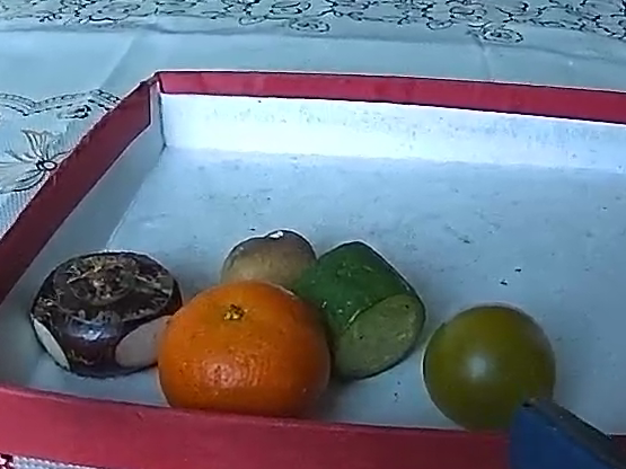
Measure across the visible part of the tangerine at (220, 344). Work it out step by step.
Physical size ≈ 4.3 cm
Opposite edges: (160, 340), (330, 354)
Size in pixels = √((330 − 160)² + (354 − 340)²) = 171 px
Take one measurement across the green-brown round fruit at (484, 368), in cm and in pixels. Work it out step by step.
Physical size ≈ 3.3 cm
Opposite edges: (434, 404), (541, 328)
Size in pixels = √((541 − 434)² + (404 − 328)²) = 131 px
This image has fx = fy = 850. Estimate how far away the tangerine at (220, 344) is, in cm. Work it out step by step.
Distance = focal length × physical size ÷ size in pixels = 850 × 4.3 ÷ 171 = 21.4 cm
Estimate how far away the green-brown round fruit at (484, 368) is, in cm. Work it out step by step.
Distance = focal length × physical size ÷ size in pixels = 850 × 3.3 ÷ 131 = 21.4 cm
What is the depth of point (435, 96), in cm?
33.7
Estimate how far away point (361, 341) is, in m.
0.221
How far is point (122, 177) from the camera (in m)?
0.322
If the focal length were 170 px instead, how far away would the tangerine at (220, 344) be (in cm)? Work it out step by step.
Distance = focal length × physical size ÷ size in pixels = 170 × 4.3 ÷ 171 = 4.3 cm
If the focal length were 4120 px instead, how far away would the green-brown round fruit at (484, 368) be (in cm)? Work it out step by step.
Distance = focal length × physical size ÷ size in pixels = 4120 × 3.3 ÷ 131 = 103.8 cm
